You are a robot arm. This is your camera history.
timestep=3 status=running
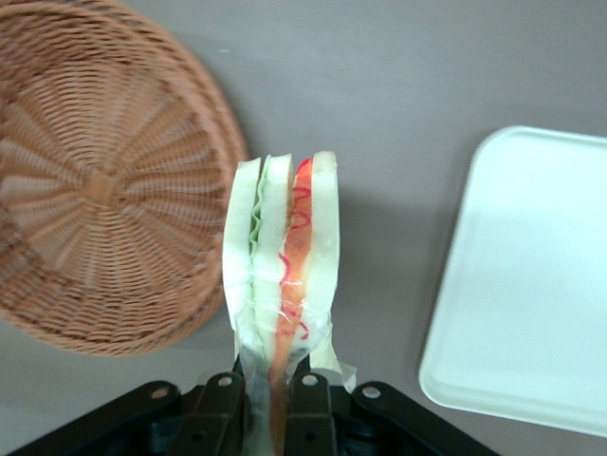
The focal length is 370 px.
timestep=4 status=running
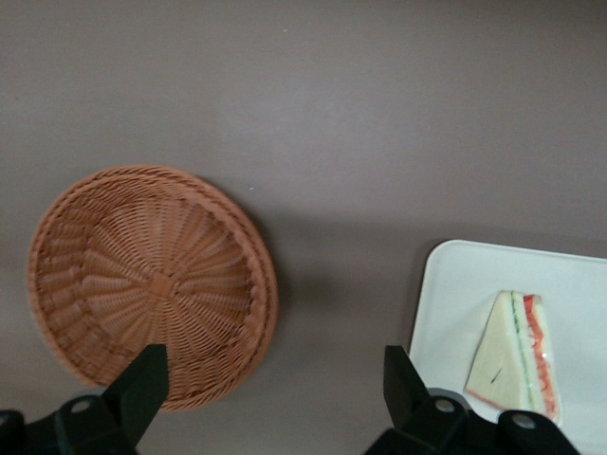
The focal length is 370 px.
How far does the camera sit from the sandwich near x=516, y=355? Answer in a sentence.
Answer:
It's 39.9 centimetres away.
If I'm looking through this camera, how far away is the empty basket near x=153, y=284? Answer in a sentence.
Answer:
That's 45.7 centimetres.
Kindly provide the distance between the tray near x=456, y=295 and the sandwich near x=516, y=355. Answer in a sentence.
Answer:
My estimate is 9.0 centimetres.
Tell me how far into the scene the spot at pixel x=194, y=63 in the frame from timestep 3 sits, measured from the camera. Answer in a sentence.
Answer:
I'd say 25.8 centimetres.
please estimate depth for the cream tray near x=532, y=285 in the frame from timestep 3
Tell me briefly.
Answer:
33.0 centimetres.
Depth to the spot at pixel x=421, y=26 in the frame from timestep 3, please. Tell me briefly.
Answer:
About 29.1 centimetres from the camera.
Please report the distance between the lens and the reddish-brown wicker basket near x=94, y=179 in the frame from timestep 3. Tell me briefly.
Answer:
Close to 33.4 centimetres.
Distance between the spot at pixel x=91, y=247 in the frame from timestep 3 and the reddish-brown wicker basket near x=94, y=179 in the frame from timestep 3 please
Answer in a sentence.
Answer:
That's roughly 6.6 centimetres.
